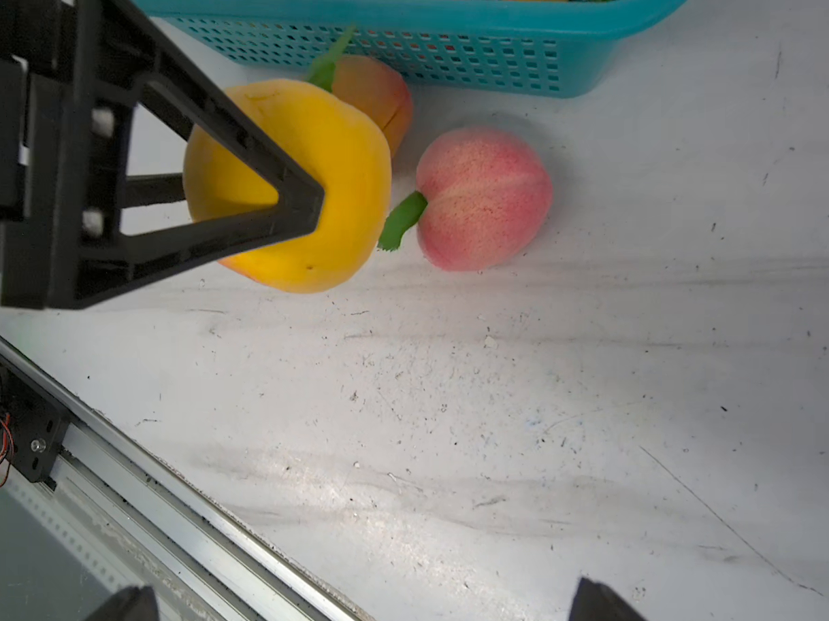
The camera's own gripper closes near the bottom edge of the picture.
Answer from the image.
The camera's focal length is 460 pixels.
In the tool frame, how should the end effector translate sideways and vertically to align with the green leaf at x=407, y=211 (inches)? Shift 0.9in to the right and 1.6in up.
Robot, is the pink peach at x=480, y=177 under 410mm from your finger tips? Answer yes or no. yes
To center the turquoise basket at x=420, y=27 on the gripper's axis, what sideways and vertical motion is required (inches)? Shift 1.0in to the right and 4.7in up.
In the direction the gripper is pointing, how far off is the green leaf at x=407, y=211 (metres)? 0.188m in the pointing direction.
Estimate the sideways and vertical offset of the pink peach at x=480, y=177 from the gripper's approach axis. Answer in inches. You'd move 2.3in to the right and 2.3in up.
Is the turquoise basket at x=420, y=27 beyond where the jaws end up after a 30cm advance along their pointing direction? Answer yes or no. no
